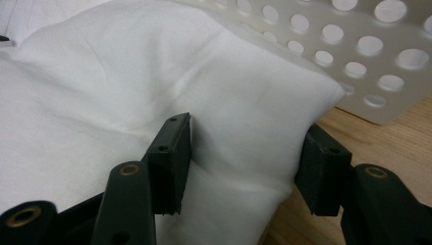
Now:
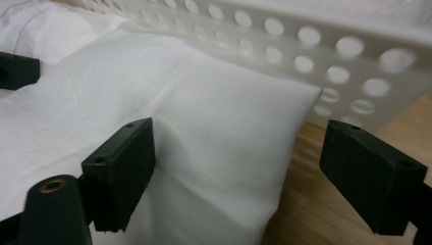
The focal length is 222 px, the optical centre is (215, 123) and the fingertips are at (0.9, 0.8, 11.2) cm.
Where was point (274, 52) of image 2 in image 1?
[301, 21]
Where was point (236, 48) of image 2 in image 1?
[259, 18]
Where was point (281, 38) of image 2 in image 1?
[312, 3]
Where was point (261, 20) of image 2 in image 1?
out of view
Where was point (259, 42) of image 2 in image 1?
[284, 9]
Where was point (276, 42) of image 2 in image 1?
[305, 8]
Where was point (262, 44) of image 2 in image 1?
[288, 11]
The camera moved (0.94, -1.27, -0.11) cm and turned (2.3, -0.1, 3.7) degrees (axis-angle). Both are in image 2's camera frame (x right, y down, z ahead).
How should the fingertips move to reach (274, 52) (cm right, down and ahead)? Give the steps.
In image 1: (301, 21)
Lens distortion: small
Without the rotation = (301, 21) rotated by (-2.3, 0.1, -3.7) degrees = (294, 26)
Disparity in y = 26 - 52 = -26 px
Pixels from centre = 26 - 123 = -97 px
Depth = (focal length · move down - pixels from centre · move ahead) / disparity = (222 · (-1.27) - (-97) · (-0.11)) / (-26) = (-281.94 - 10.67) / (-26) = -292.61 / (-26) = 11.3 cm
Right of the camera = (x - centre x) · depth / focal length = (274 - 215) · 11.3 / 222 = 3.0 cm
Down from the camera = (y - centre y) · depth / focal length = (52 - 123) · 11.3 / 222 = -3.6 cm
From the fingertips = (right, down, depth) - fingertips = (3.0, -3.6, 11.3) - (0.9, 0.8, 11.2) = (2.1, -4.4, 0.1) cm
Between the fingers? no
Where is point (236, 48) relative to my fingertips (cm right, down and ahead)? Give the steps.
In image 1: (259, 18)
Lens distortion: small
Without the rotation = (259, 18) rotated by (-2.3, 0.1, -3.7) degrees = (252, 26)
Disparity in y = 26 - 48 = -22 px
Pixels from centre = 26 - 123 = -97 px
Depth = (focal length · move down - pixels from centre · move ahead) / disparity = (222 · (-1.27) - (-97) · (-0.11)) / (-22) = (-281.94 - 10.67) / (-22) = -292.61 / (-22) = 13.3 cm
Right of the camera = (x - centre x) · depth / focal length = (236 - 215) · 13.3 / 222 = 1.3 cm
Down from the camera = (y - centre y) · depth / focal length = (48 - 123) · 13.3 / 222 = -4.5 cm
From the fingertips = (right, down, depth) - fingertips = (1.3, -4.5, 13.3) - (0.9, 0.8, 11.2) = (0.4, -5.3, 2.1) cm
Between the fingers? no
